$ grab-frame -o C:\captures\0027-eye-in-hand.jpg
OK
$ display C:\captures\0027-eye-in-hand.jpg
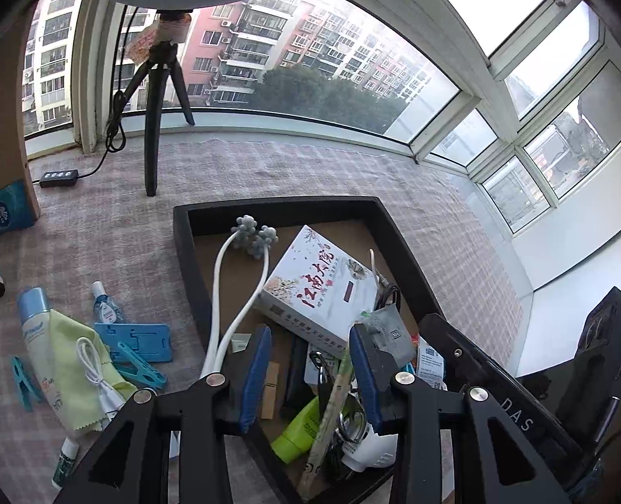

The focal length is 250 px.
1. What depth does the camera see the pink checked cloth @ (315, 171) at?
456mm.
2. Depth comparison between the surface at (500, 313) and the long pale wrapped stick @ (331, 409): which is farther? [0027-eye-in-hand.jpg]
The surface at (500, 313).
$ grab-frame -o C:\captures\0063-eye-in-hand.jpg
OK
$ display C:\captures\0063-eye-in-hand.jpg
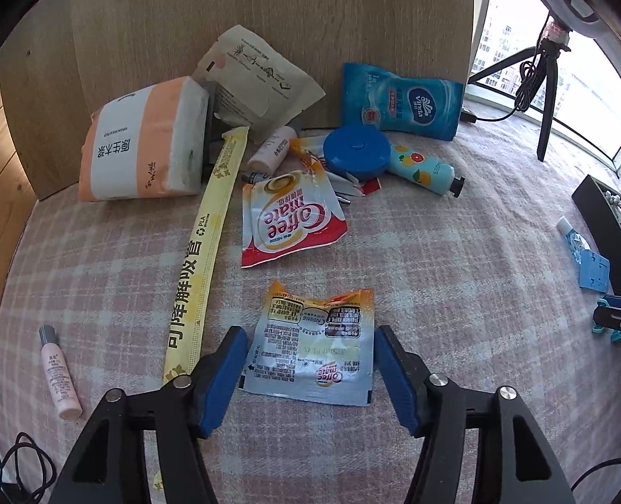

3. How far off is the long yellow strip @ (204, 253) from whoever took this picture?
129mm.
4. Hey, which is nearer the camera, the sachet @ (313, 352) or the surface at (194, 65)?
The sachet @ (313, 352).
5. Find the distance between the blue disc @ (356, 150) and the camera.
168mm.
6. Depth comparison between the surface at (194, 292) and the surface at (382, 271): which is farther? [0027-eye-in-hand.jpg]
The surface at (382, 271).
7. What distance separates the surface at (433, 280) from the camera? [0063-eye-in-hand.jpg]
137mm.
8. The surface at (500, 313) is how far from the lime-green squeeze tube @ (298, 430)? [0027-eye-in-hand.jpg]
695mm.
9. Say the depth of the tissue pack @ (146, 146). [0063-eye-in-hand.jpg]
128mm.
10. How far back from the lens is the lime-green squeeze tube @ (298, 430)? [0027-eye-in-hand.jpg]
193mm.
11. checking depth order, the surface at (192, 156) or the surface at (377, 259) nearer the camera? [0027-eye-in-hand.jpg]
The surface at (192, 156).
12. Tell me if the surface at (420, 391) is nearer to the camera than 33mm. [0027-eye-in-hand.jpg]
No.
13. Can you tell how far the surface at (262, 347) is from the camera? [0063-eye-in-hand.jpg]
116mm.
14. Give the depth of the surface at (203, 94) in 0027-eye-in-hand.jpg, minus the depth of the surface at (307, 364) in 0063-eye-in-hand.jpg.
236mm.
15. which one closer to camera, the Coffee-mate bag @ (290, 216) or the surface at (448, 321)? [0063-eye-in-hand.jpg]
The surface at (448, 321).
